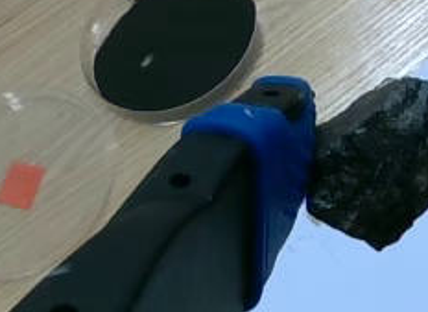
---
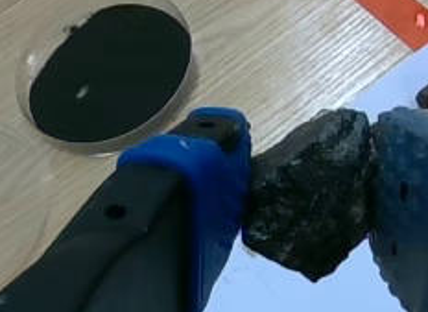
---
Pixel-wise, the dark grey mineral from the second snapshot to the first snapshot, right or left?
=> right
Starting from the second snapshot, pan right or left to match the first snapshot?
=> left
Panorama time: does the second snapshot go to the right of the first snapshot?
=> yes
